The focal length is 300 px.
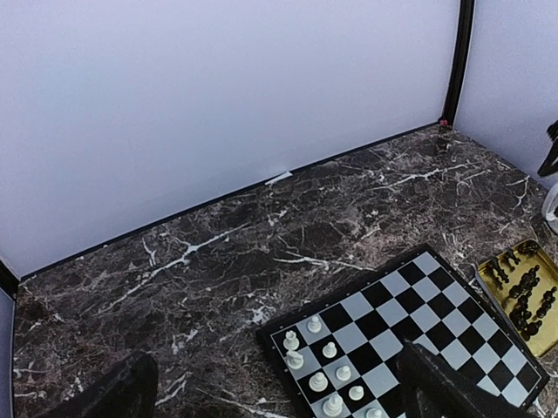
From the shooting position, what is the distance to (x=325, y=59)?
50.7cm

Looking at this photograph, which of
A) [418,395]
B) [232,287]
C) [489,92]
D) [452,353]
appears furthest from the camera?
[489,92]

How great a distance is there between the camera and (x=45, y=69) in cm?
30.3

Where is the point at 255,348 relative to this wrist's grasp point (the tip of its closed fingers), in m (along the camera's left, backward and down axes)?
(0.021, -0.242, 0.113)

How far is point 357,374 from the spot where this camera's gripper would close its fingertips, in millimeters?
245

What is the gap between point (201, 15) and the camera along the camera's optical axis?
0.37 m

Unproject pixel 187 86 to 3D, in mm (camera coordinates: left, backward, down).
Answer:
(132, -427, -192)

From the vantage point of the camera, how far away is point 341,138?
639 mm

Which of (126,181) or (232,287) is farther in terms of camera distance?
(126,181)

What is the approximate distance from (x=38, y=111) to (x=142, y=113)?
6.58 inches

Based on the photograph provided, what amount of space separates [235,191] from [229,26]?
30.4 cm

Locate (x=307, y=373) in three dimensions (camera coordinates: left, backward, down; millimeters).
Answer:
(-39, -291, 177)

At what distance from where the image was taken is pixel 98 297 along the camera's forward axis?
39.5 centimetres

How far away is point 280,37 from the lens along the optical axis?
0.45 m

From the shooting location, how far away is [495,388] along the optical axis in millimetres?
234

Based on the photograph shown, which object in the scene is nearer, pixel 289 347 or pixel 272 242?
pixel 289 347

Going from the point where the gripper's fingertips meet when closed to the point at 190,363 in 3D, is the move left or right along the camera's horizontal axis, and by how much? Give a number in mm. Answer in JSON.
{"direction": "left", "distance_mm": 101}

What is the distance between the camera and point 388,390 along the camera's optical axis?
26.4cm

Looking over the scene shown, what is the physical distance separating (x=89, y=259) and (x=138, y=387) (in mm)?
468

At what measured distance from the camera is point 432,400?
68 mm

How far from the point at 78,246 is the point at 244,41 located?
472 mm

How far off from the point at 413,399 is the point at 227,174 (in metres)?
0.51

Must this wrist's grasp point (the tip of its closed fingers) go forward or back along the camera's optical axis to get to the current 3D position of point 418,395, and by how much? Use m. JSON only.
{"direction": "back", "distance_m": 0.017}

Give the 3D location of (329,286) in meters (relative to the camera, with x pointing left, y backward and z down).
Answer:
(-0.078, -0.394, 0.104)

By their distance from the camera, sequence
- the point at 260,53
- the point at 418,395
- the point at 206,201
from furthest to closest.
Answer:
the point at 206,201 → the point at 260,53 → the point at 418,395

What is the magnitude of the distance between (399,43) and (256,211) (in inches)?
19.31
